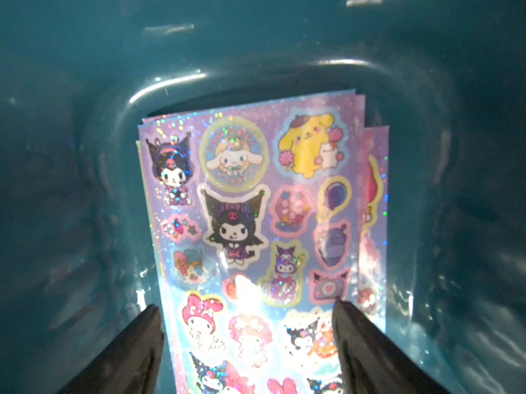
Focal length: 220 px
How do I reposition the tool tip sideways and up or down so it's aimed at the stickers at [248, 204] (mm)? Leave out the unit. Count right and down as positive.
Answer:
(-1, -44)
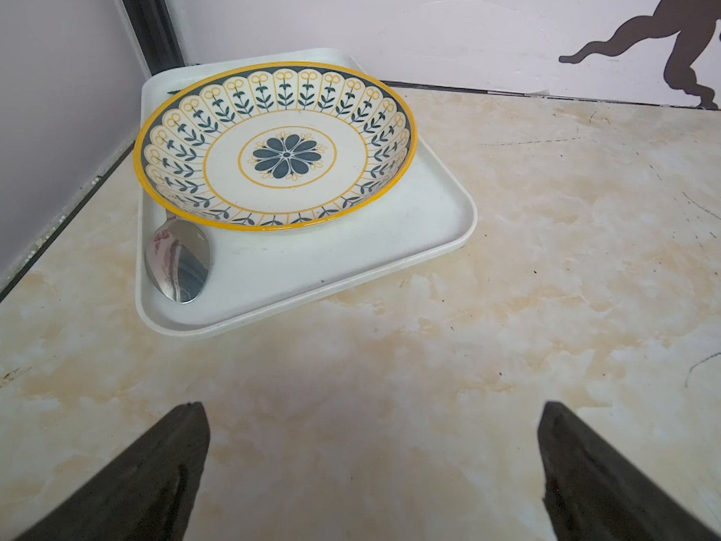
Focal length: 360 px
How do I reposition the tool tip sideways and up or down so it's aimed at the patterned plate at [276, 149] (mm)? Leave out the unit. Use signs: + is right and down.
Answer:
(-71, -8)
